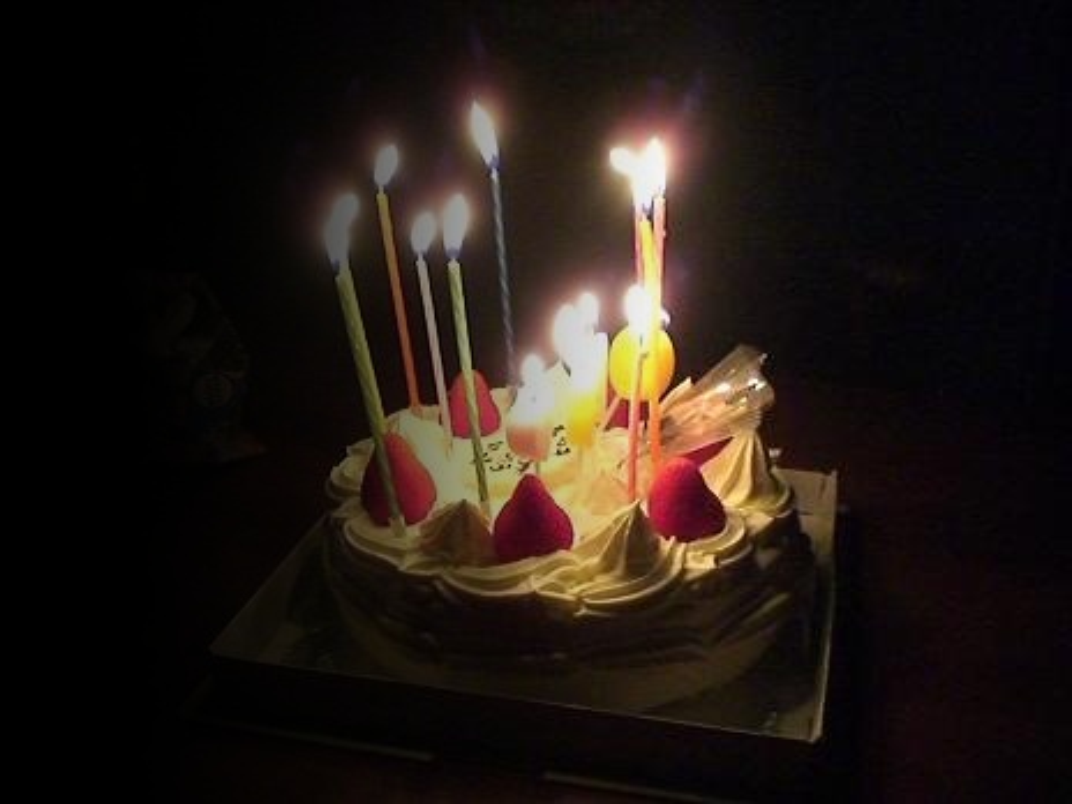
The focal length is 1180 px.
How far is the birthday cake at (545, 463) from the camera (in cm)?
43.9
